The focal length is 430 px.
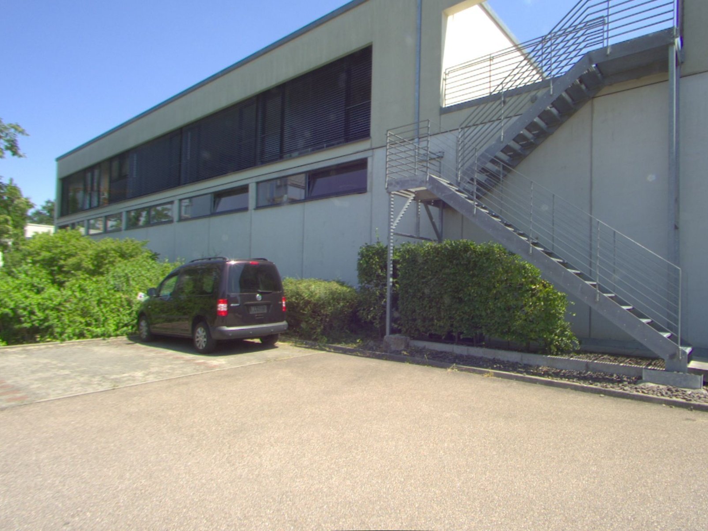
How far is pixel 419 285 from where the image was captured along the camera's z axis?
8297mm

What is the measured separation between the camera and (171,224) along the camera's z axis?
20.5 m

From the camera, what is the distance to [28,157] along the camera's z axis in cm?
1248

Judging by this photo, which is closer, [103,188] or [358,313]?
[358,313]

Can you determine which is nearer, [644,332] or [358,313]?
[644,332]

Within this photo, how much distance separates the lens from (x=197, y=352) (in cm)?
883

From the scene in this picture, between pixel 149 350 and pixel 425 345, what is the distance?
18.2 ft

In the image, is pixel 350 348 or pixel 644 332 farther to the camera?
pixel 350 348

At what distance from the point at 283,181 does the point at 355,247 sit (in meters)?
5.31

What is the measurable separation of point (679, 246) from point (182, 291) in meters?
9.52

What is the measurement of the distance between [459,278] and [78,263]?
1643cm

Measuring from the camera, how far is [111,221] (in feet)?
86.0

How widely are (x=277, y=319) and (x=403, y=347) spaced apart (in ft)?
8.97

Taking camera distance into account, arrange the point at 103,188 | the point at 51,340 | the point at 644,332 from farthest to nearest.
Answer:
the point at 103,188 > the point at 51,340 > the point at 644,332

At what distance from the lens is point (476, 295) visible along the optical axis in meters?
7.46

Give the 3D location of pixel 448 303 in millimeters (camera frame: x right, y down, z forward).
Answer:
(1751, 667, 7831)

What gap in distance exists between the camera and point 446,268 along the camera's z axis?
26.5 feet

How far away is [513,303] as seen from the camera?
703 cm

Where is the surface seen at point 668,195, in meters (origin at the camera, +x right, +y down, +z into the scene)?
(5.68, -1.21, 7.50)

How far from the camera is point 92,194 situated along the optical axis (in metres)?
28.1

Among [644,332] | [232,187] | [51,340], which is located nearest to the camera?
[644,332]

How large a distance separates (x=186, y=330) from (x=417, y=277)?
16.4 ft

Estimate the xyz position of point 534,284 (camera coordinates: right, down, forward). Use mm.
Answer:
(2988, 306, 6981)
